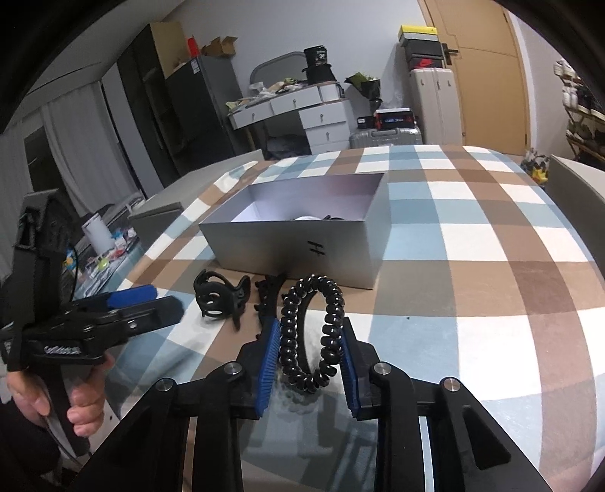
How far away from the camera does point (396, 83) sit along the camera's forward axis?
1.44 m

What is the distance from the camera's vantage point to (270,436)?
11.2cm

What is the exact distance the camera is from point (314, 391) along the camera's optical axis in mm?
112

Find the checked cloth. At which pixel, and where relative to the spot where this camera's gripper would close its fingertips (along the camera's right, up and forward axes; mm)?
(472, 287), offset (131, 17, 25)

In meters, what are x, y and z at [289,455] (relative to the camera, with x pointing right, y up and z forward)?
(-0.011, -0.111, 0.100)

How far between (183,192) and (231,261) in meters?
0.41

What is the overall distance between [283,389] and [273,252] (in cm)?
11.6

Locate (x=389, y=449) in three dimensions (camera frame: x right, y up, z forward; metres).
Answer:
(0.020, -0.046, 0.042)

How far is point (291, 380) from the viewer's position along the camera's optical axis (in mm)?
111

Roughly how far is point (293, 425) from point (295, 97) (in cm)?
183.6

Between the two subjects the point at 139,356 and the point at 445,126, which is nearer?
the point at 139,356

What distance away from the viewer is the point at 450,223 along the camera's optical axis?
22.1 cm

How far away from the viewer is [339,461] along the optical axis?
92mm

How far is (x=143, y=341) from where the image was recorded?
0.20 m

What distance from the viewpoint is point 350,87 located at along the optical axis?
1.53 metres

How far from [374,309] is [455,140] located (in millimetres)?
1680

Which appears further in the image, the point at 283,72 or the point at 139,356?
the point at 283,72

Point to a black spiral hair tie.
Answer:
(311, 333)

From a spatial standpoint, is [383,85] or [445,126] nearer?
[445,126]
